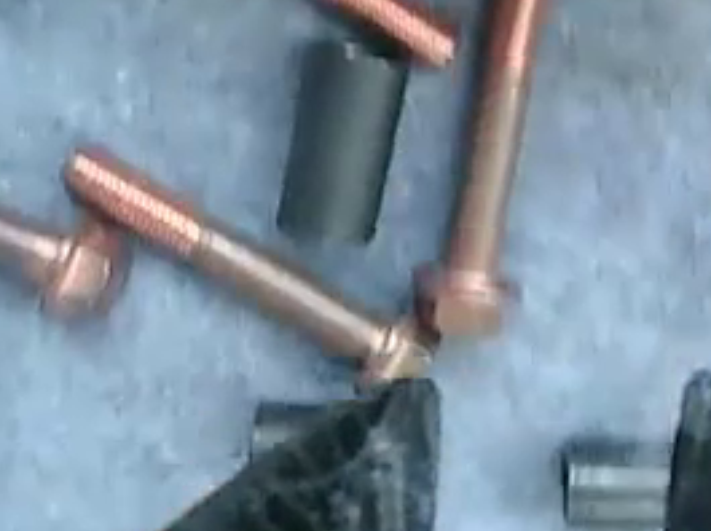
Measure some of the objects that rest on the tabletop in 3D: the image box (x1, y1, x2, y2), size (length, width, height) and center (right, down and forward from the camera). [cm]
1. copper bolt: [64, 148, 432, 384]; [7.1, 1.3, 1.5]; [-1.8, -0.1, 22.4] cm

